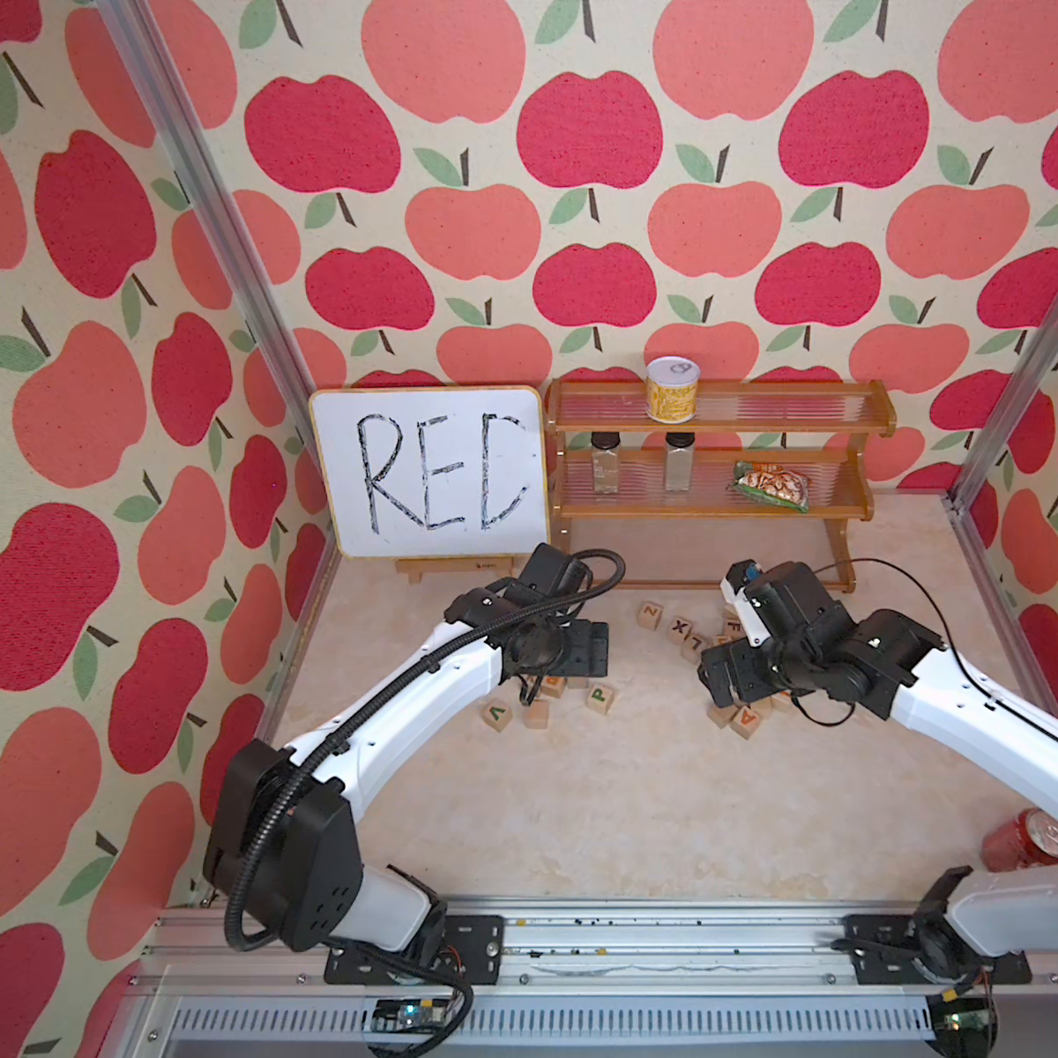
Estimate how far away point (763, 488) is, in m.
0.955
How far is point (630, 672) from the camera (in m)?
0.994
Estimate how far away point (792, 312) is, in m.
1.004
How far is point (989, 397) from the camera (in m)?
1.099
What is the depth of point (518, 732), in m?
0.934
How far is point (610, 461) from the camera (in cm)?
96.2
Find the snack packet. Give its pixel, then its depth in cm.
(790, 486), 95.4 cm
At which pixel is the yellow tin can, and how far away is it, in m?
(673, 385), 0.880 m
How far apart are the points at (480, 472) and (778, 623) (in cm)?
57.7
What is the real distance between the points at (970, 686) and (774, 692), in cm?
23.0
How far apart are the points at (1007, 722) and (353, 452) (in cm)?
91.0
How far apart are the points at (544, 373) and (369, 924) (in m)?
0.802
